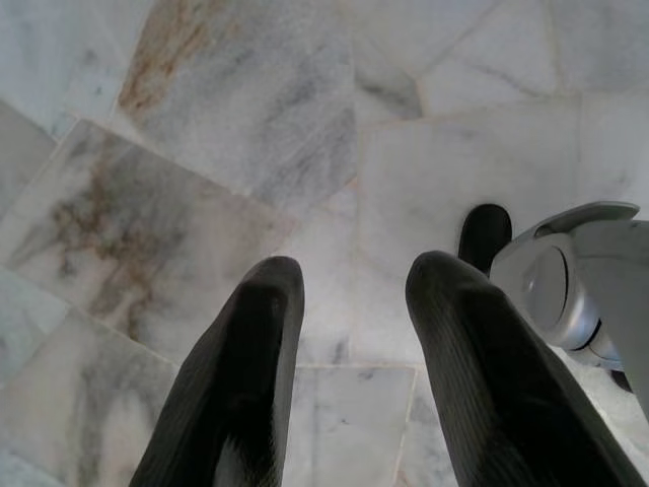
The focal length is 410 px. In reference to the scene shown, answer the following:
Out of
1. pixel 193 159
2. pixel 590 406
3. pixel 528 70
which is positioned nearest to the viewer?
pixel 590 406

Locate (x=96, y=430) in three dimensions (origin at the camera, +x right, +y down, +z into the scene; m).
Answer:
(-0.443, 0.359, 0.789)

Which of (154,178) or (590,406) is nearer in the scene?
(590,406)

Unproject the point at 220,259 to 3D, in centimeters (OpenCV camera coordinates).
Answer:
(-18.4, 2.7, 71.2)

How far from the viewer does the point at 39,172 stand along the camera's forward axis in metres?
0.775

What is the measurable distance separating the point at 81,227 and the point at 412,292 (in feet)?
2.664

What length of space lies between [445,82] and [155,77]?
49.1 cm

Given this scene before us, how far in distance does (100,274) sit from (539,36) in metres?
0.834

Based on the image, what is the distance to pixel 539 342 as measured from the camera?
80 mm

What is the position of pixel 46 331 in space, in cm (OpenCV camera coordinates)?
(-54.4, 17.0, 79.5)

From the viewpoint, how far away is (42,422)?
816 mm

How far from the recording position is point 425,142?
25.15 inches

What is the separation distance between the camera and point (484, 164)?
2.058 ft

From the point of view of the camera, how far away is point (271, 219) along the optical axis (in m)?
0.690

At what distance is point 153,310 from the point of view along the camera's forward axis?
74.3 centimetres

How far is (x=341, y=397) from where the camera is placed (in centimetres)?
69.1

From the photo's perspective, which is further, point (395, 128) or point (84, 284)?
point (84, 284)

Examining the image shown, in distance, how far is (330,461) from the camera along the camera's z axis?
2.305ft

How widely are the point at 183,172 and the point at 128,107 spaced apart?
0.160 meters

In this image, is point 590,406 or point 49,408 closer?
point 590,406

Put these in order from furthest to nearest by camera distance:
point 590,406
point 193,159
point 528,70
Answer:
point 193,159 → point 528,70 → point 590,406

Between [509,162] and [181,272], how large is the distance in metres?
0.571

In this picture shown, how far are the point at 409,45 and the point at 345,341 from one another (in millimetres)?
480
